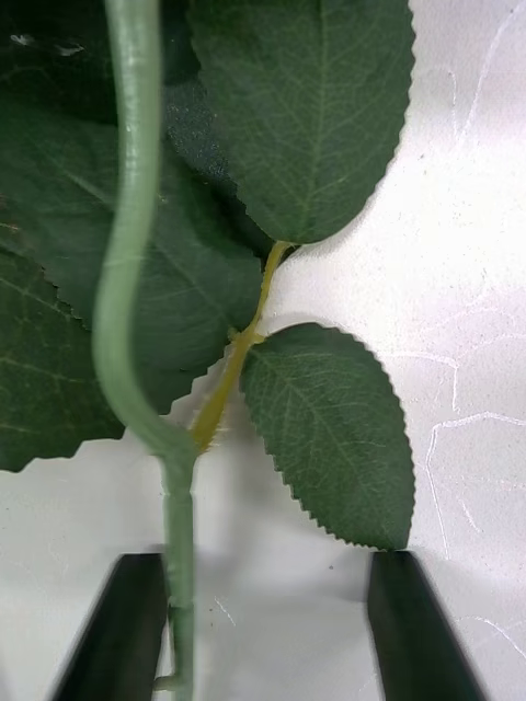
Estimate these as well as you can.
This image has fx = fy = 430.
1. What is the Euclidean distance between the surface at [481, 57] and the surface at [83, 123] (centimetres)? Roughly is fine. Number only.
7
2. I need the actual distance from the surface at [396, 250] to the surface at [24, 206], not the on-screen one. I need it in centimetres. Roughly is fine. Number only.
7
3. Determine whether the surface at [83, 123] or the surface at [83, 549] is closer to the camera.
surface at [83, 123]
